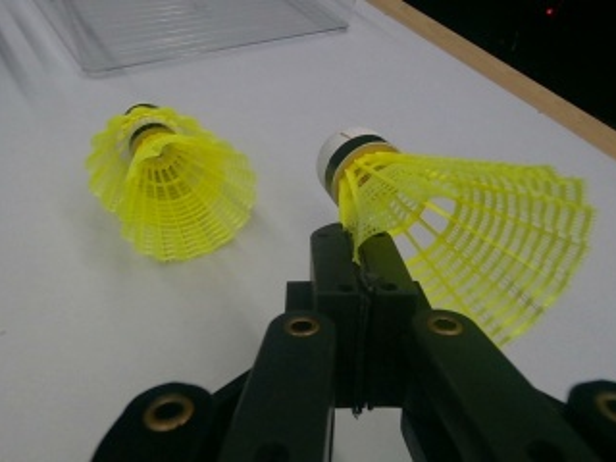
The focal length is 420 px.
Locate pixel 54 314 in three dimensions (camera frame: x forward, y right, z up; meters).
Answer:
(0.179, -0.109, -0.036)

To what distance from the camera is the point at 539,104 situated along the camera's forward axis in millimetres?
413

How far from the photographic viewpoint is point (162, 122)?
0.712 ft

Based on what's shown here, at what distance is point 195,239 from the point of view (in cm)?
21.4

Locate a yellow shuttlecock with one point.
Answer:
(462, 231)

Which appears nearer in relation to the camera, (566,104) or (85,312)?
(85,312)

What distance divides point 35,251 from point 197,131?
0.313 ft

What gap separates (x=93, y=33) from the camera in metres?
0.33

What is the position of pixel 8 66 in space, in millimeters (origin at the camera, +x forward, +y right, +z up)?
(287, -206, 113)

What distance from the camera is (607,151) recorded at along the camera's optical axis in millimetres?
374

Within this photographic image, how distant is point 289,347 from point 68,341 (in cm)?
14.6

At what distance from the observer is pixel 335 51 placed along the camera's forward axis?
379 mm

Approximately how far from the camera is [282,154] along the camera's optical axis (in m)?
0.27

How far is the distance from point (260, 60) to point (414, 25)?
223 mm

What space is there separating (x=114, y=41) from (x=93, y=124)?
0.346 feet

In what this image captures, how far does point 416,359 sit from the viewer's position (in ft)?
0.23

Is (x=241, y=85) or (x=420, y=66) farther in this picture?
(x=420, y=66)

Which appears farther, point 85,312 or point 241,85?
point 241,85
